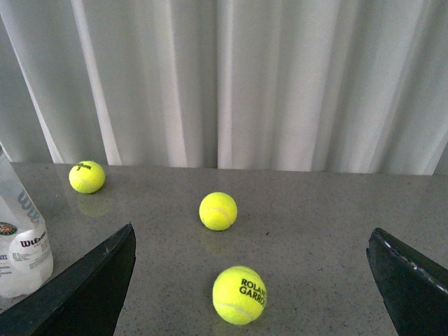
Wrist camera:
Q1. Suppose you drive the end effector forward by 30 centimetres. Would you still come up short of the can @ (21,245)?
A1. No.

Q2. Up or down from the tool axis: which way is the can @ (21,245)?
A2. It's down in the gripper's frame.

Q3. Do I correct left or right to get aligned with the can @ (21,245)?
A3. Looks like left.

